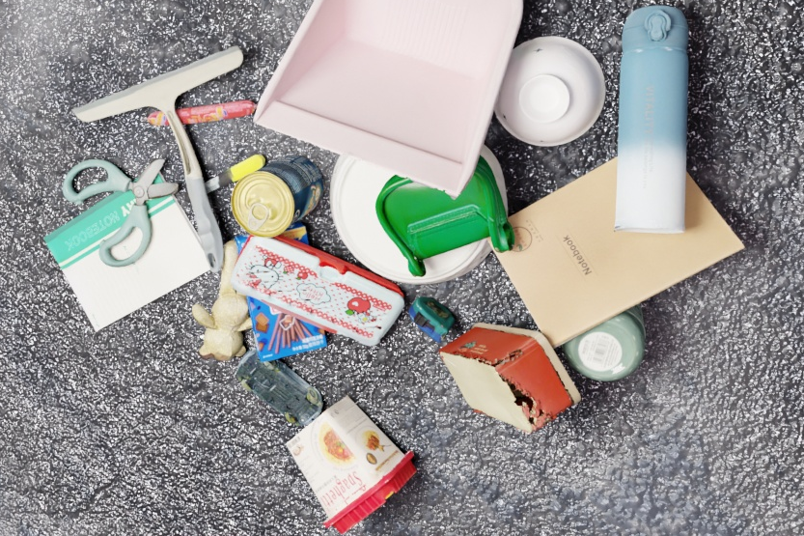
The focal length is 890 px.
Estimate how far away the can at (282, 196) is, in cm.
102.4
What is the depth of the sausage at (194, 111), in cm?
108.4
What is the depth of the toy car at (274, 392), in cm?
112.5
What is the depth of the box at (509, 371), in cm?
95.1
